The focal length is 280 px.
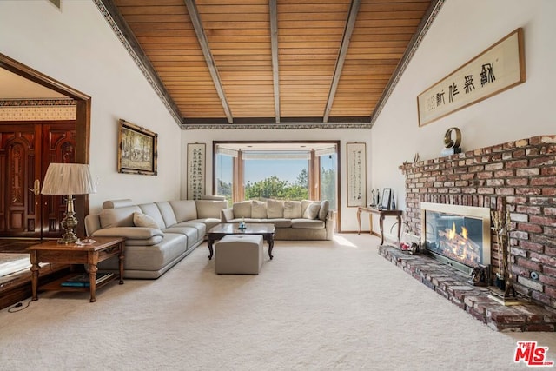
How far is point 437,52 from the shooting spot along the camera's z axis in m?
3.96

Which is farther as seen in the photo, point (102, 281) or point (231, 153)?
point (231, 153)

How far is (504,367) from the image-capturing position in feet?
5.65

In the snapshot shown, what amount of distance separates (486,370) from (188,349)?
1889mm

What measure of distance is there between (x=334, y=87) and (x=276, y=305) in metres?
4.38

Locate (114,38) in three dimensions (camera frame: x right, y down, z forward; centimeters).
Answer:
(-246, -220, 420)

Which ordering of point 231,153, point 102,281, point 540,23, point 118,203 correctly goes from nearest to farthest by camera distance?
1. point 540,23
2. point 102,281
3. point 118,203
4. point 231,153

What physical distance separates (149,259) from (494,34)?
4550mm

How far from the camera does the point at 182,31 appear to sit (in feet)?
14.5

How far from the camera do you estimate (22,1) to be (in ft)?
8.93

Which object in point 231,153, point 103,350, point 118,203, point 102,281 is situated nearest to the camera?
point 103,350

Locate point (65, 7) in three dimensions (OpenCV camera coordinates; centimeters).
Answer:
(-246, -207, 325)

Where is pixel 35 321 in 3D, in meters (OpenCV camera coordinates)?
(-2.02, 1.13, 2.33)

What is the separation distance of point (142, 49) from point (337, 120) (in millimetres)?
4311

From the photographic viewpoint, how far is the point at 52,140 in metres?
5.05

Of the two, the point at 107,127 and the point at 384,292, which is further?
the point at 107,127

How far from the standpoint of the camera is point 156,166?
559 centimetres

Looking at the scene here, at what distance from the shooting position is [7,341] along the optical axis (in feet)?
6.61

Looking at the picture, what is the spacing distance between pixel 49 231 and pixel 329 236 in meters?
5.28

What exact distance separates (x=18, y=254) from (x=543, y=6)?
6574 millimetres

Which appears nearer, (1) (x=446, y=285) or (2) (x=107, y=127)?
(1) (x=446, y=285)

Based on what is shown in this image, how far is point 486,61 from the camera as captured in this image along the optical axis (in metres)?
2.99

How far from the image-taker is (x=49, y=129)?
5.04m
